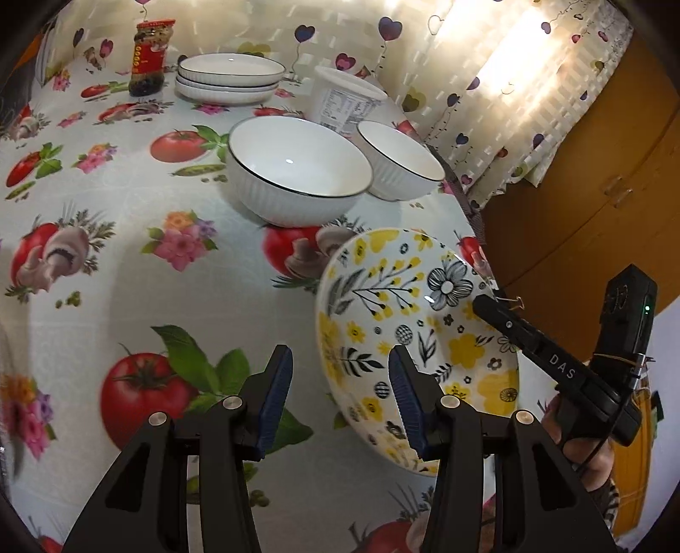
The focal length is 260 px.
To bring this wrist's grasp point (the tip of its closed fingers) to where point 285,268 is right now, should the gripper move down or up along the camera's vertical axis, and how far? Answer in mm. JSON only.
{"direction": "up", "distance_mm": 47}

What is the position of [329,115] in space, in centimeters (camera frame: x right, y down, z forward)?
(-1.3, -24.0, 31.2)

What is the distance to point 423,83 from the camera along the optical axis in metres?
0.490

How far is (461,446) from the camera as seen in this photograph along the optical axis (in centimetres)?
5.5

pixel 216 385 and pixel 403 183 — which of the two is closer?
pixel 216 385

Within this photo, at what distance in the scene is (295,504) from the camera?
11.1 centimetres

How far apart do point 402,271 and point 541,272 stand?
84.8cm

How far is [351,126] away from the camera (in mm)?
334

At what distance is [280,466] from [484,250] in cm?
104.2

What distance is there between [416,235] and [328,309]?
10.1 centimetres

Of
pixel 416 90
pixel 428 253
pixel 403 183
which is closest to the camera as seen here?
pixel 428 253

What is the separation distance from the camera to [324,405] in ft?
0.501

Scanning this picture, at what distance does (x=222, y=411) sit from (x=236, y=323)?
9.3 cm

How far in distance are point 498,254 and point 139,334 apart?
3.503 ft

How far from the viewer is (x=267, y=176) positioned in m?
0.213

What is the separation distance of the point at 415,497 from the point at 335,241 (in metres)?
0.219

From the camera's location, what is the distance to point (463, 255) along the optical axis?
0.315 meters

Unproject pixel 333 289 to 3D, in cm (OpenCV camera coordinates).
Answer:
(-0.3, 0.2, 14.7)

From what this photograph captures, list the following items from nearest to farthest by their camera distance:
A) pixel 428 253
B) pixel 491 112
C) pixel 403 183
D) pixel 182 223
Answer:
1. pixel 182 223
2. pixel 428 253
3. pixel 403 183
4. pixel 491 112

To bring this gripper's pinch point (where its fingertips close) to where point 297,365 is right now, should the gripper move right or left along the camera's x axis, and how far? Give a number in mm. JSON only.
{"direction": "left", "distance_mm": 26}

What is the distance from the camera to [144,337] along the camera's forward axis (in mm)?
125

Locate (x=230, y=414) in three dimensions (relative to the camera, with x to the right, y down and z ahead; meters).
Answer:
(-0.033, 0.040, 0.068)

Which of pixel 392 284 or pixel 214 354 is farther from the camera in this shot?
pixel 392 284

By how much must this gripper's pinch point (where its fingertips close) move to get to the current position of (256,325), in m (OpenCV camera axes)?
(-0.052, -0.009, 0.032)

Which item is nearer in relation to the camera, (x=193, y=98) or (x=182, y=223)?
(x=182, y=223)

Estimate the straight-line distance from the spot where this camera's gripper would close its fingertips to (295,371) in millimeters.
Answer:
43

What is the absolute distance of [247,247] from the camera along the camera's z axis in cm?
18.9
